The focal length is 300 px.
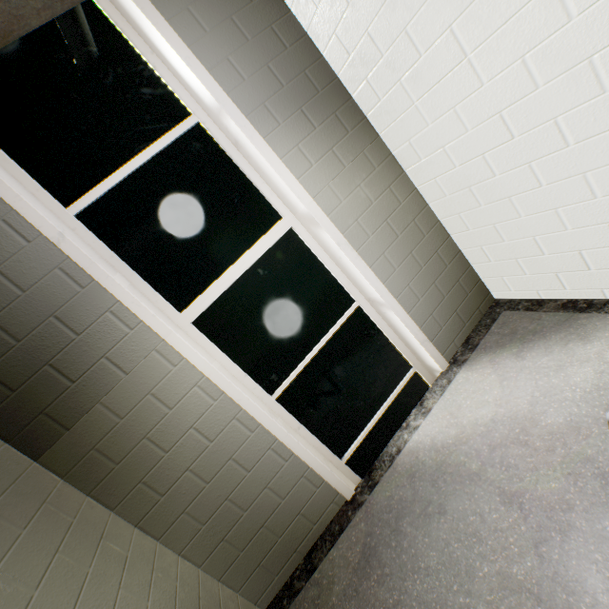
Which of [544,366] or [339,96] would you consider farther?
[339,96]

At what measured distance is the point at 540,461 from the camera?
160 cm

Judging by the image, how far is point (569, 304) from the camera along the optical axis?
2.18 metres

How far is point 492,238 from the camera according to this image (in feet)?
7.54

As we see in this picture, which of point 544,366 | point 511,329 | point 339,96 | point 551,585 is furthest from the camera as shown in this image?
point 511,329

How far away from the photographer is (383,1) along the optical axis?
5.42 ft

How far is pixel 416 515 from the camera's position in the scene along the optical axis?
184 centimetres

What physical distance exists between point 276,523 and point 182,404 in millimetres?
1070

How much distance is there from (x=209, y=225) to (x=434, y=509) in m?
2.26

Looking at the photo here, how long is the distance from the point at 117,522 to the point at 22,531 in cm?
53

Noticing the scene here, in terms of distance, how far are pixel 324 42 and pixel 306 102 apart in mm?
399

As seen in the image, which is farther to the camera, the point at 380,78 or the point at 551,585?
the point at 380,78

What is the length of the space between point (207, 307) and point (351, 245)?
3.69 ft

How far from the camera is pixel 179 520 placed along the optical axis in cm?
187

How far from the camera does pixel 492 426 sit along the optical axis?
1914 millimetres

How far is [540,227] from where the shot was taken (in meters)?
1.98

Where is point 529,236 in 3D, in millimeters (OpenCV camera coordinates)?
(1533, -463, 2074)

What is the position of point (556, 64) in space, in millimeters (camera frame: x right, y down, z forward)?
(1129, -1078, 1366)

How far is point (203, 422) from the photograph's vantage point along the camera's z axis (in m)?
1.91

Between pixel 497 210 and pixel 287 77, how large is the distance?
1697 millimetres

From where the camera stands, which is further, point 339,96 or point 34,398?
point 339,96

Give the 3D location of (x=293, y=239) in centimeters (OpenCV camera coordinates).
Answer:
(-8, -49, 229)

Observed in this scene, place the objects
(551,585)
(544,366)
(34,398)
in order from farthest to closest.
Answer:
1. (544,366)
2. (34,398)
3. (551,585)
